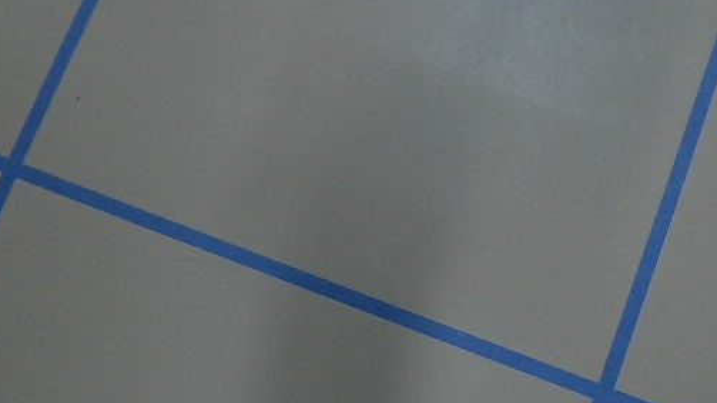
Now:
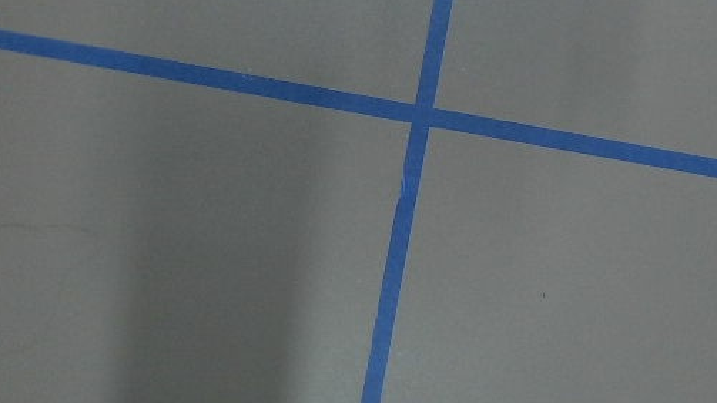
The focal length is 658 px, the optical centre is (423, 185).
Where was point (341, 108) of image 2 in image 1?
[535, 375]
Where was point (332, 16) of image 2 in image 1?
[541, 294]
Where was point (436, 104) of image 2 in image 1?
[617, 386]
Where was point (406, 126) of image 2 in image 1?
[588, 400]
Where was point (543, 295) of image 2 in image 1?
out of view
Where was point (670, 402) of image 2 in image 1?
out of view
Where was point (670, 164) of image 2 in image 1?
out of view
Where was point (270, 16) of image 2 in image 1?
[489, 285]
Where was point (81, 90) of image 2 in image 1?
[323, 318]
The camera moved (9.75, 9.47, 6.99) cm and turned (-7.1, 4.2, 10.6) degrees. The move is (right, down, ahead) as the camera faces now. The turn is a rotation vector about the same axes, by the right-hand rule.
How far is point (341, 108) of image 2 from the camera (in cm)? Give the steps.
Match in image 1: (535, 375)
Lens distortion: small
With the camera's turn undone = (535, 375) rotated by (7.1, -4.2, -10.6) degrees = (508, 270)
Parallax in x = 508 - 341 = 167 px
Pixels from centre = 508 - 423 = 85 px
Depth = (focal length * move right - pixels from centre * move ahead) / parallax = (658 * 9.75 - 85 * 6.99) / 167 = (6415.5 - 594.15) / 167 = 5821.35 / 167 = 34.9 cm
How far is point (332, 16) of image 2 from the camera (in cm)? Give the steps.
Match in image 1: (541, 294)
Lens distortion: small
With the camera's turn undone = (541, 294) rotated by (7.1, -4.2, -10.6) degrees = (501, 193)
Parallax in y = 193 - 16 = 177 px
Pixels from centre = 193 - 185 = 8 px
Depth = (focal length * move down - pixels from centre * move ahead) / parallax = (658 * 9.47 - 8 * 6.99) / 177 = (6231.26 - 55.92) / 177 = 6175.34 / 177 = 34.9 cm
